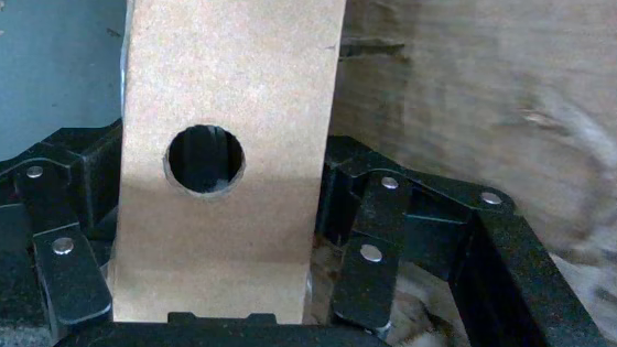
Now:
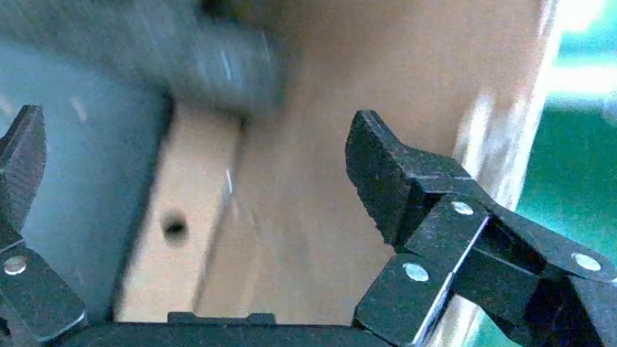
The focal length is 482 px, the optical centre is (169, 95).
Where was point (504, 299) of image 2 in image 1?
on the gripper
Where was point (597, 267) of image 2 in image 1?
on the gripper
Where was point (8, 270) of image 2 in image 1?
on the gripper
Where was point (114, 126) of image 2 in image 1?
out of view
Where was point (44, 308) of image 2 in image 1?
on the gripper
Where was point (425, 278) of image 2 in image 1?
on the gripper
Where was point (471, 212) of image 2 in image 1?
on the gripper
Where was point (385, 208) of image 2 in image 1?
on the gripper
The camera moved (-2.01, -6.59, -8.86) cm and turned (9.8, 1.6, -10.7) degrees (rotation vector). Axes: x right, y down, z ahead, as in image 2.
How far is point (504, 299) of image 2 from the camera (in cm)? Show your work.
Same point in image 1: it moves with the camera, so can't triangulate
Depth by eye: about 9.4 cm
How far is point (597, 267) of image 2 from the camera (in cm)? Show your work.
Same point in image 1: it moves with the camera, so can't triangulate
Depth by eye: about 8.5 cm
